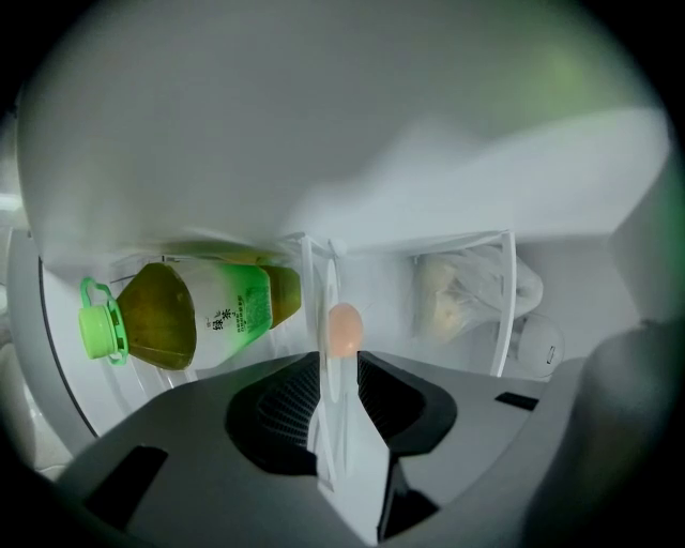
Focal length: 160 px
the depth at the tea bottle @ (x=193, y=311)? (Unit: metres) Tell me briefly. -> The distance between the lens and the tea bottle @ (x=193, y=311) is 0.081 metres.
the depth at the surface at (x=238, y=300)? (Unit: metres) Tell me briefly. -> The distance between the lens and the surface at (x=238, y=300) is 0.119 metres.
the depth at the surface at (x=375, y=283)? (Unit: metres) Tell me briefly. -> The distance between the lens and the surface at (x=375, y=283) is 0.408 metres.
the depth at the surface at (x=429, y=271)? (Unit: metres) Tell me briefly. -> The distance between the lens and the surface at (x=429, y=271) is 0.333 metres.
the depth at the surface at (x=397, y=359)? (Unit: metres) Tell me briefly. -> The distance between the lens and the surface at (x=397, y=359) is 0.409 metres.
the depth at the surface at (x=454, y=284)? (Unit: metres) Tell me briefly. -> The distance between the lens and the surface at (x=454, y=284) is 0.282 metres.
